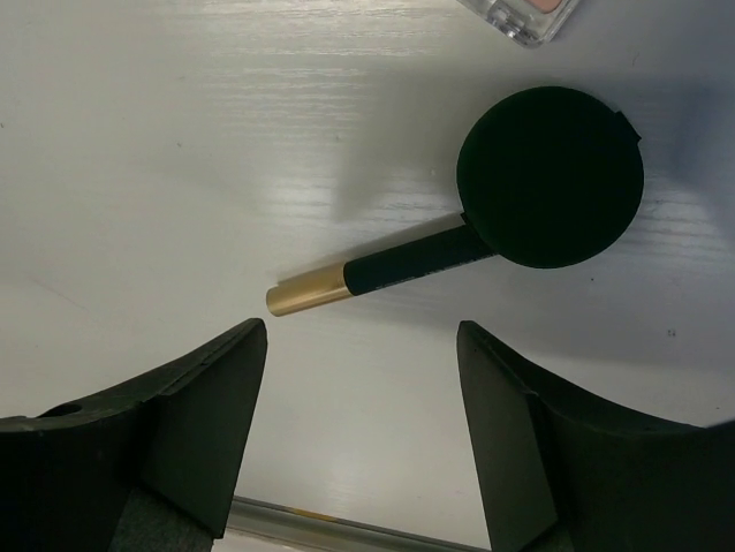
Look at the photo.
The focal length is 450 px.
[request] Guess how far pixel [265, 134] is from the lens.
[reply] About 15.7 centimeters.
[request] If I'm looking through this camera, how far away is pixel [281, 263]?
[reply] About 18.9 centimeters.
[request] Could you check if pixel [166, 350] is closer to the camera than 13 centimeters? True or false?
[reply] False.
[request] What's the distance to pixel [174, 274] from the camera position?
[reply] About 20.8 centimeters.
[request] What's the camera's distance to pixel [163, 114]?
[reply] About 16.2 centimeters.
